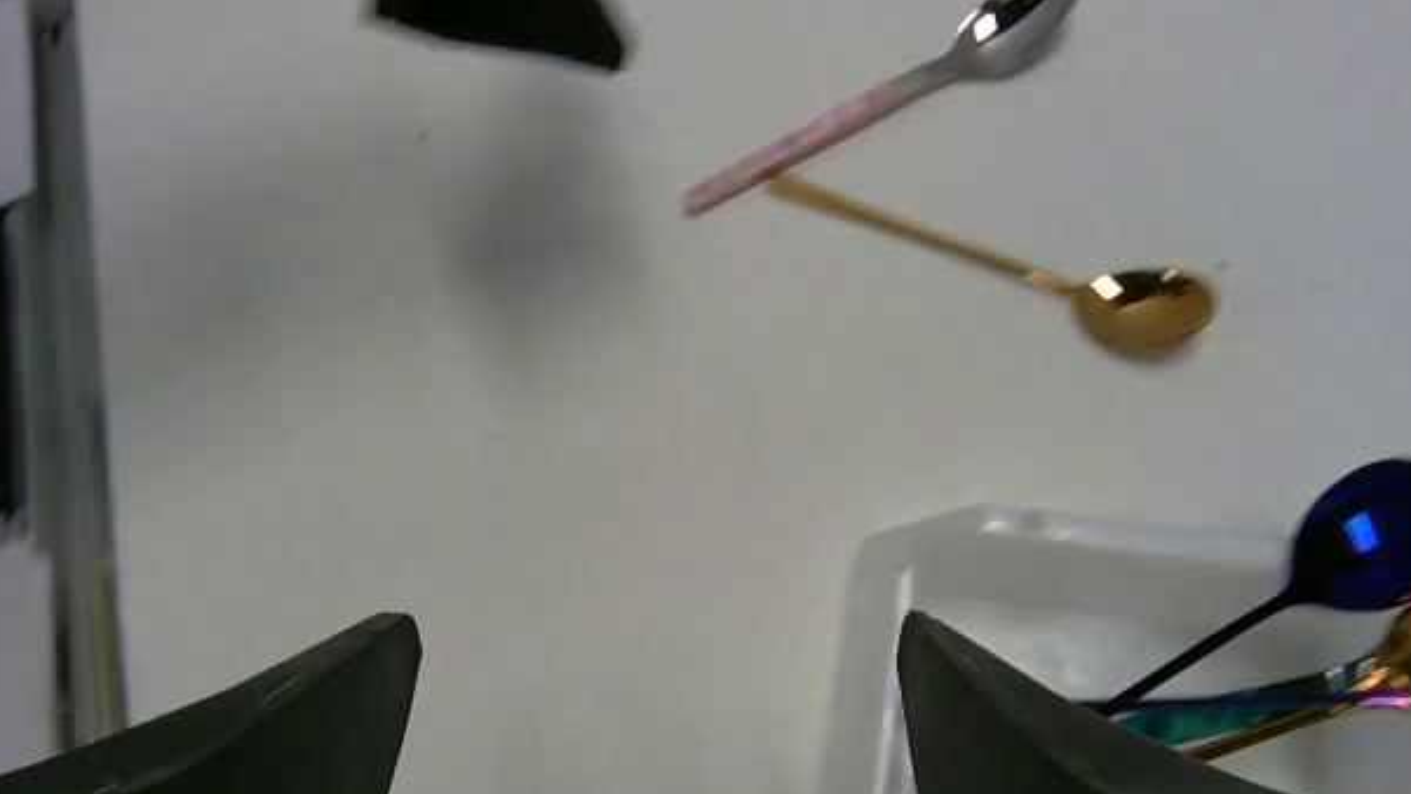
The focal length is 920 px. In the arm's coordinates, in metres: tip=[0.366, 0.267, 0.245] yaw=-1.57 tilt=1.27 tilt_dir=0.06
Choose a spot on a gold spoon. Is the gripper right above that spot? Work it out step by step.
Gold spoon: at (1135, 311)
Going straight down, the gripper lands at: (781, 791)
Offset right in the picture ~ 0.151 m
Offset up in the picture ~ 0.185 m
Picture right, in the arm's axes = (cos(yaw), sin(yaw)) = (cos(-1.57), sin(-1.57)) = (0.001, -1.000)
Picture up, in the arm's axes = (-sin(yaw), cos(yaw)) = (1.000, 0.001)
Move = offset right * picture right + offset up * picture up = 0.151 * (0.001, -1.000) + 0.185 * (1.000, 0.001) = (0.185, -0.151) m
Target = tip + move = (0.366, 0.267) + (0.185, -0.151) = (0.551, 0.116) m
Distance to move = sqrt(0.185**2 + (-0.151)**2) = 0.239 m
Lined up (within 0.02 m)? 0.239 >= 0.02, so no
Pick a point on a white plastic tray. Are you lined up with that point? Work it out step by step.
White plastic tray: at (1083, 602)
Going straight down, the gripper lands at: (781, 791)
Offset right in the picture ~ 0.116 m
Offset up in the picture ~ 0.064 m
Picture right, in the arm's axes = (cos(yaw), sin(yaw)) = (cos(-1.57), sin(-1.57)) = (0.001, -1.000)
Picture up, in the arm's axes = (-sin(yaw), cos(yaw)) = (1.000, 0.001)
Move = offset right * picture right + offset up * picture up = 0.116 * (0.001, -1.000) + 0.064 * (1.000, 0.001) = (0.064, -0.116) m
Target = tip + move = (0.366, 0.267) + (0.064, -0.116) = (0.430, 0.151) m
Distance to move = sqrt(0.064**2 + (-0.116)**2) = 0.132 m
Lined up (within 0.02 m)? 0.132 >= 0.02, so no
